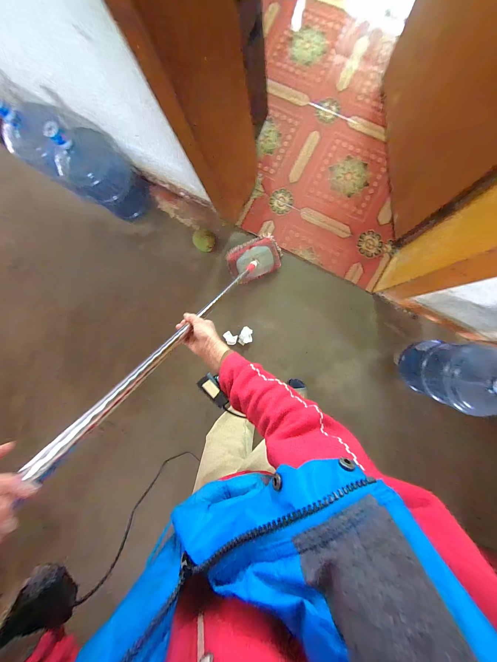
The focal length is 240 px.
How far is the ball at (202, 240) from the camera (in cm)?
126.5
